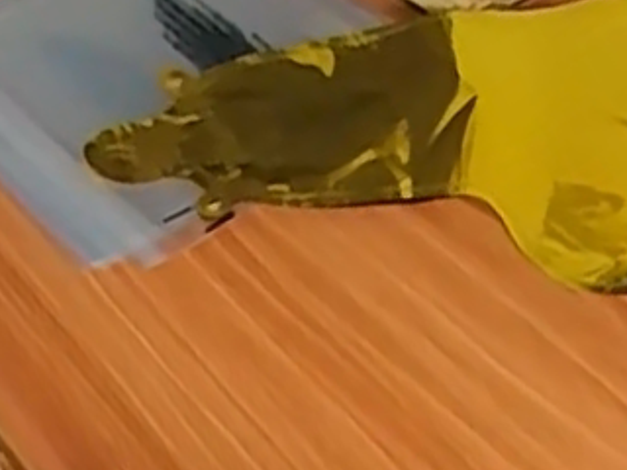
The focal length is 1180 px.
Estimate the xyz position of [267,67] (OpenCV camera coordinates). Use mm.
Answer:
(-22, -82, 588)

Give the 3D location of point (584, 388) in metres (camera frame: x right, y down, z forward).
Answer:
(0.106, 0.060, 0.457)

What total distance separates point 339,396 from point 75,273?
0.13 meters

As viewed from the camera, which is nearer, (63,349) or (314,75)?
(63,349)

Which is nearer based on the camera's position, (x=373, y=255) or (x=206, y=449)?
(x=206, y=449)

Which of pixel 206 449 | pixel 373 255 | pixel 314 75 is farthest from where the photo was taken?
pixel 314 75

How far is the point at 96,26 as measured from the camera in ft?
2.02

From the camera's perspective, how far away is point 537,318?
483mm

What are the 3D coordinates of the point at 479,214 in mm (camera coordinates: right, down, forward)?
(73, -9, 522)

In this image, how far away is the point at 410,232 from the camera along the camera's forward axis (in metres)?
0.52

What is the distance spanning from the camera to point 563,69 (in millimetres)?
588

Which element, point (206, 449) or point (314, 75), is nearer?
point (206, 449)

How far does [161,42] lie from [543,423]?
28.4 cm

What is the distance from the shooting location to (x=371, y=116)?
55.7 centimetres

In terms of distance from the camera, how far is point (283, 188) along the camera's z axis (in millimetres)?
524

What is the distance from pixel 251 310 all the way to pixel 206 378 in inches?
1.42

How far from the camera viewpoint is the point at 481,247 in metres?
0.51

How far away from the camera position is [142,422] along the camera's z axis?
45.0cm

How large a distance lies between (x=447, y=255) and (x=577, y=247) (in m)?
0.06

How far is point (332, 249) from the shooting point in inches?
19.92

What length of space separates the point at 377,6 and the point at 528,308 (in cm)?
21.8

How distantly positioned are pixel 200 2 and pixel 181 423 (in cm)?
26.1

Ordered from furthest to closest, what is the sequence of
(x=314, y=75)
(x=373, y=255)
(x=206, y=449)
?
(x=314, y=75) → (x=373, y=255) → (x=206, y=449)
